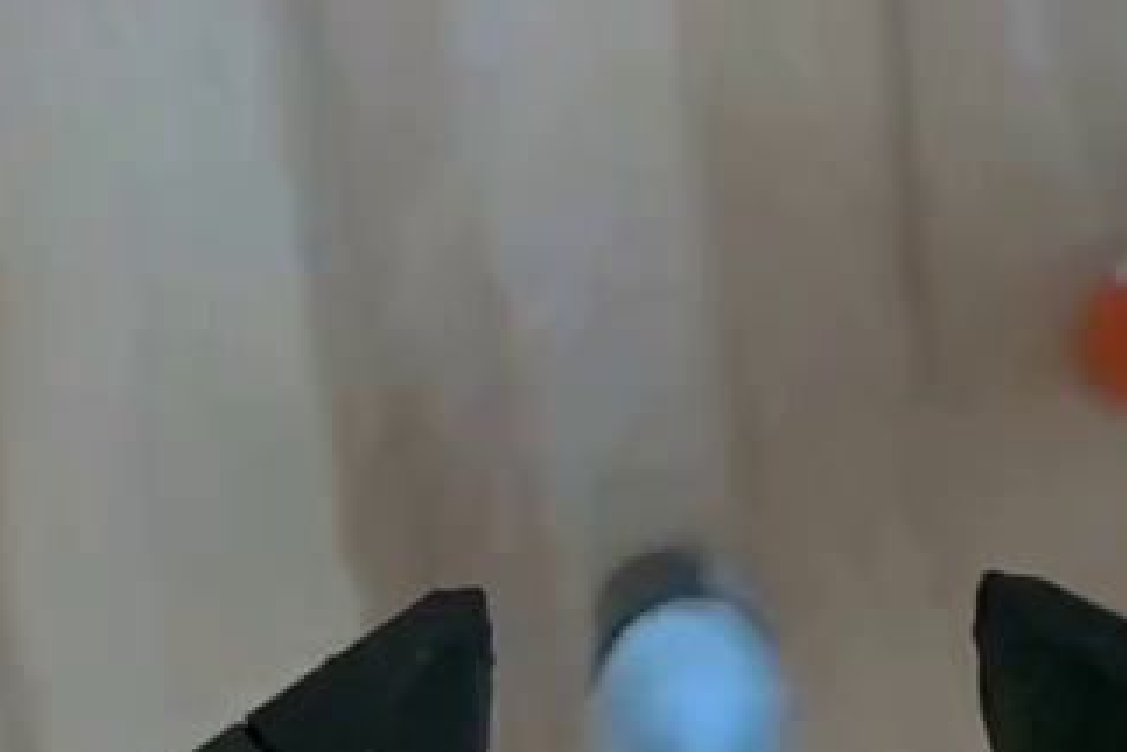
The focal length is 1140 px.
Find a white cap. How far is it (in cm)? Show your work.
Pixel: (687, 687)
Endpoints: (596, 715), (782, 715)
Apparent span = 782 - 596 = 186 px
True span ~ 1.7 cm
Depth = focal length * true span / apparent span = 1140 * 1.7 / 186 = 10.4 cm
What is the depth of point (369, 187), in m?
0.127
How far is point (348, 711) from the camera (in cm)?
7.7
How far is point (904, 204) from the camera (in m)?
0.128
